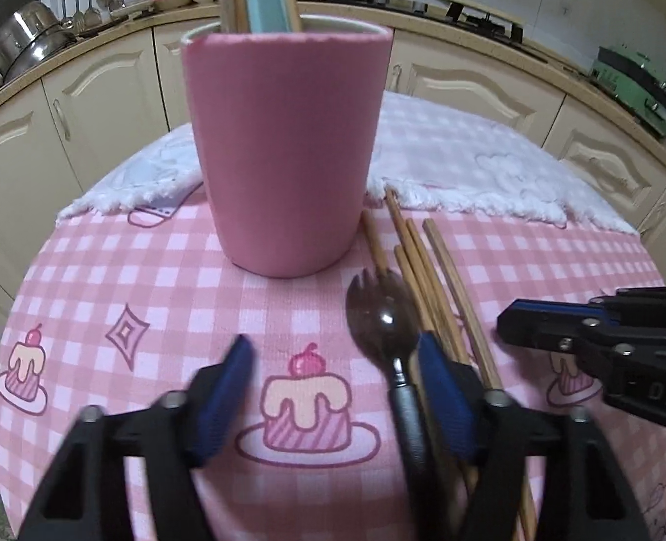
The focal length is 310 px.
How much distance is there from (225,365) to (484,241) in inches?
6.44

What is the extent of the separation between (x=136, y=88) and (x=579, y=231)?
1189 mm

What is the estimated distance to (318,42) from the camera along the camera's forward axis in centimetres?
6.6

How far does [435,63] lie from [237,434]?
0.72m

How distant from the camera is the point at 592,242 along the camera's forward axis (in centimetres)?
19.3

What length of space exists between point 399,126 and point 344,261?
16.9 centimetres

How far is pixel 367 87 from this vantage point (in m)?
0.09

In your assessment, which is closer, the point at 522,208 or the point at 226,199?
the point at 226,199

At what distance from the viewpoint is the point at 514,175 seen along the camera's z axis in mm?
231

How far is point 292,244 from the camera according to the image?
0.429 ft

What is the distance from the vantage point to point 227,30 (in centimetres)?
9.5

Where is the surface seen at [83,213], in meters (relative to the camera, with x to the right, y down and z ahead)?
(-0.181, -0.039, 0.163)

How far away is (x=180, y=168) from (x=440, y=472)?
0.23m

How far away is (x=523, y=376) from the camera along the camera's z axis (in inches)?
4.88

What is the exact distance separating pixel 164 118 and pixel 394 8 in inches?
35.37

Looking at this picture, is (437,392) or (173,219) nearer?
(437,392)

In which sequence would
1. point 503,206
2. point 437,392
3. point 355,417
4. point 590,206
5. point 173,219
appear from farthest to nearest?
point 590,206, point 503,206, point 173,219, point 355,417, point 437,392

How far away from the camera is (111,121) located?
2.325ft

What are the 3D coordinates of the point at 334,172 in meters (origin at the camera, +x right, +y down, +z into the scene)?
(0.001, -0.036, 0.109)

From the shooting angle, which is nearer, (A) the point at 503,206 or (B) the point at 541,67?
(A) the point at 503,206

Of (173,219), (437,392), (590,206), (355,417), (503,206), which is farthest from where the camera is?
(590,206)

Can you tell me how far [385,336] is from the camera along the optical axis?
12.4 cm

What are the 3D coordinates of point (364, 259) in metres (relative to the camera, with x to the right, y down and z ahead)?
(0.017, -0.006, 0.160)
